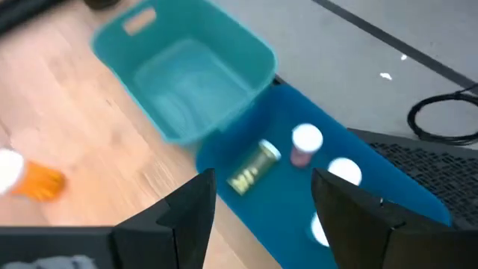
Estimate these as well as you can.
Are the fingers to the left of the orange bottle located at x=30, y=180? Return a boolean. false
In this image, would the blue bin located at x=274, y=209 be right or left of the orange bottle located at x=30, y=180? right
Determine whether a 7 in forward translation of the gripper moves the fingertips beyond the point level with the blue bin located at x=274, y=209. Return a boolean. true
